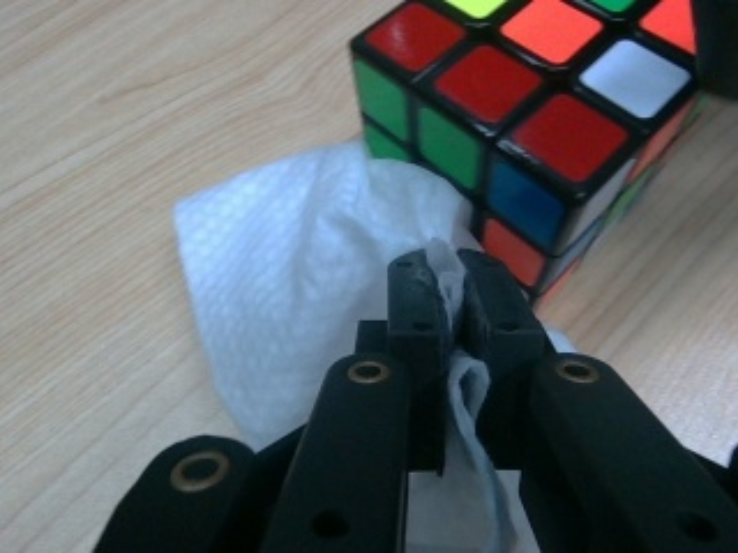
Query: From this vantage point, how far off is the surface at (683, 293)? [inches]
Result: Roughly 4.9 inches.
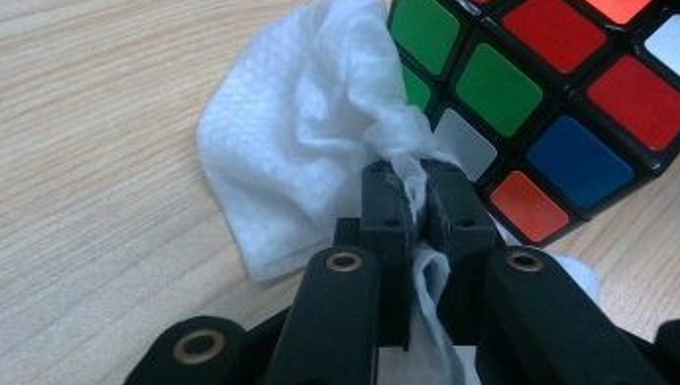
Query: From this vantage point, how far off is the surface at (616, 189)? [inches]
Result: Roughly 2.6 inches.
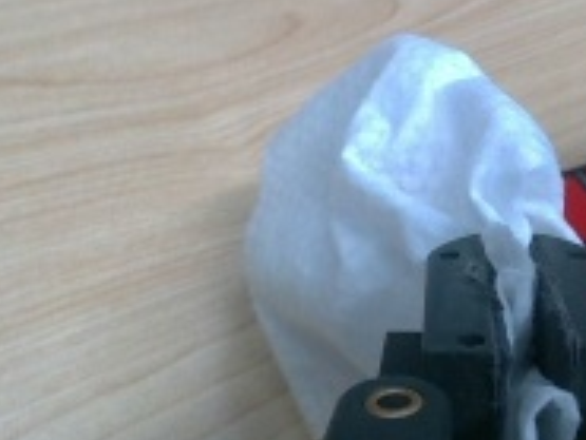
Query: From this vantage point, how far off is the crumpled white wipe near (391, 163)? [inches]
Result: Roughly 3.9 inches.
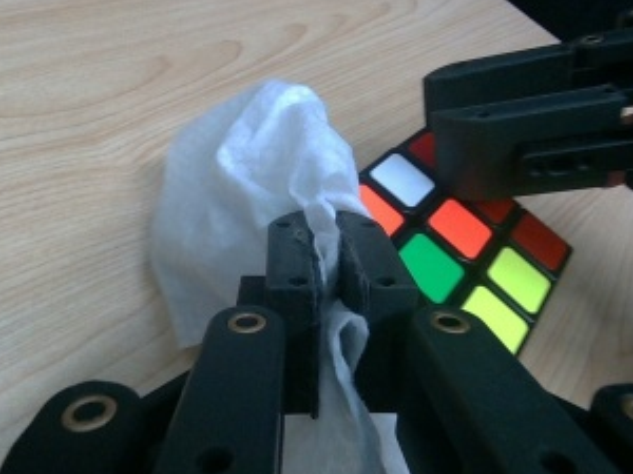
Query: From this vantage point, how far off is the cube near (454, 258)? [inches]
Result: Roughly 4.6 inches.
